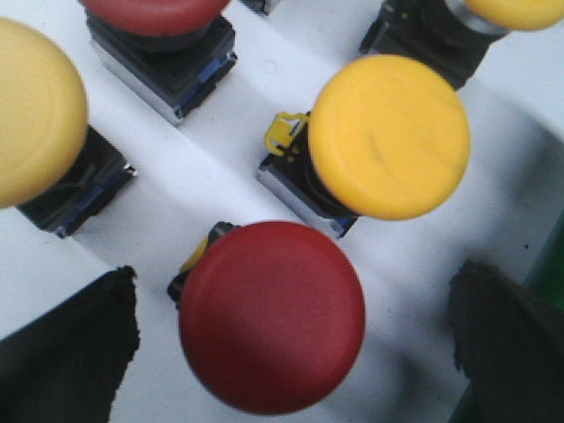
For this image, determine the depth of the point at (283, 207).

17.7 centimetres from the camera.

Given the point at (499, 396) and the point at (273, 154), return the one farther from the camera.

Probably the point at (273, 154).

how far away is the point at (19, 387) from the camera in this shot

Around 7.0 centimetres.

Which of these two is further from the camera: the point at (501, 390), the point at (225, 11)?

It's the point at (225, 11).

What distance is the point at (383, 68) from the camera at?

Approximately 10.9 centimetres.

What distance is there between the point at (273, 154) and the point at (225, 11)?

approx 6.7 centimetres

